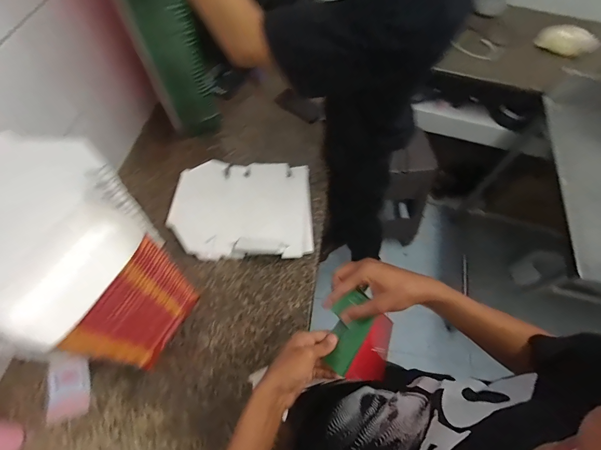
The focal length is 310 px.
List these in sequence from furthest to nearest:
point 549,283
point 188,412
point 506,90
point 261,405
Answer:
point 506,90
point 549,283
point 188,412
point 261,405

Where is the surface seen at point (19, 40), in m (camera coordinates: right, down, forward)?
(-0.519, -0.342, 0.582)

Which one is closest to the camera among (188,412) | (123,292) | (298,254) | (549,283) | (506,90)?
(123,292)

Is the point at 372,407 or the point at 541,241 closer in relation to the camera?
the point at 372,407

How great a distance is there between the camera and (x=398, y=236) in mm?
1685

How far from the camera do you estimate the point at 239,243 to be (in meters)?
0.79

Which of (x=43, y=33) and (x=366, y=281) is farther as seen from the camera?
(x=43, y=33)

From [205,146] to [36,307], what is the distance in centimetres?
66.0

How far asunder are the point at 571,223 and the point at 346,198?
2.529 ft

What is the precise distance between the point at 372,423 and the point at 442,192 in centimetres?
152.2

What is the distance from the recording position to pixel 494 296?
179.0 centimetres

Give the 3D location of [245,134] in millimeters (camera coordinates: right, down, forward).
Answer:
(-198, -330, 1139)

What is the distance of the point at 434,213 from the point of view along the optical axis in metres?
1.82

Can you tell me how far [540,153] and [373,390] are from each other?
128.8 cm

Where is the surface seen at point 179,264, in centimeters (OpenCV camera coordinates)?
(-28.8, 9.4, 75.1)

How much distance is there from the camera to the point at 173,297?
0.61 meters

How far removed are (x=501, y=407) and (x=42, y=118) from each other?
89.4cm

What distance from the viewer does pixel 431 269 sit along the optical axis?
1707 millimetres

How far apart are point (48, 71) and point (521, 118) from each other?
151.4 centimetres

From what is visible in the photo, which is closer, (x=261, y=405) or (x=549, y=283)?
(x=261, y=405)

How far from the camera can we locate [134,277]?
1.521 ft

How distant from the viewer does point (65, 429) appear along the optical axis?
0.60 metres

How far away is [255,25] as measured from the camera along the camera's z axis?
47.6 centimetres
